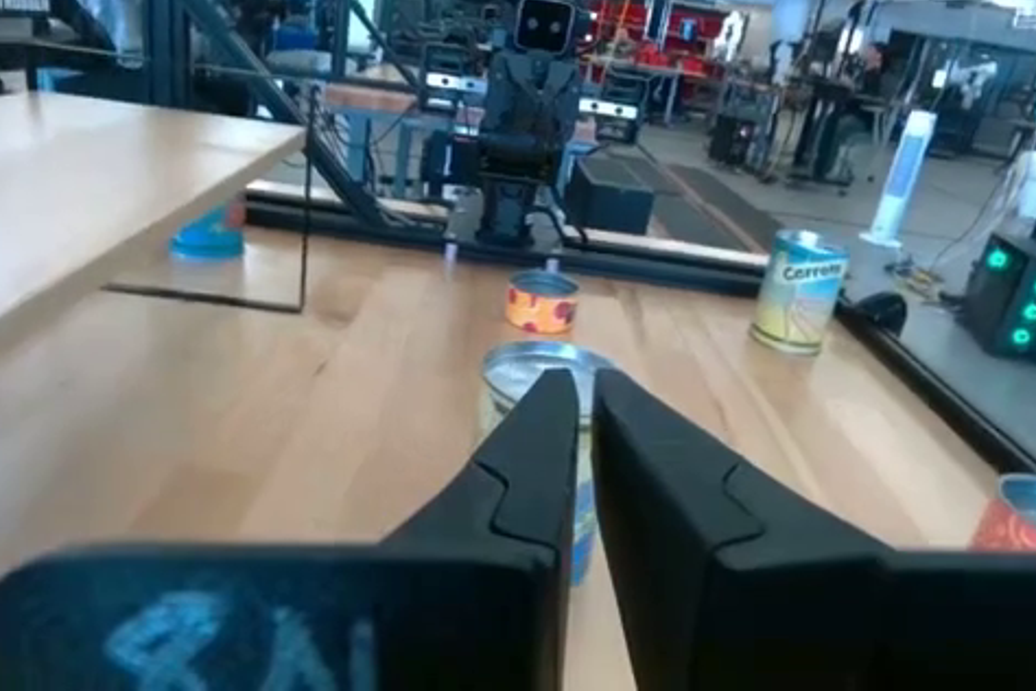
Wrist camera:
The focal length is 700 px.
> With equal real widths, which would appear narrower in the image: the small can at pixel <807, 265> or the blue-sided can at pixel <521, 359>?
The small can
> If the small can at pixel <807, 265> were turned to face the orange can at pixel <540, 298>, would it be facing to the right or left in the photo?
Left
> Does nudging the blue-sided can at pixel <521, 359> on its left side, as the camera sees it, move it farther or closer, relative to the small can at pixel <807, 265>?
Closer
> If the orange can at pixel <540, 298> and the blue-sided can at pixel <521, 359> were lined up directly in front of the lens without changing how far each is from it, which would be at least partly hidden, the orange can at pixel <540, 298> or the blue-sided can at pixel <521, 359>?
The orange can
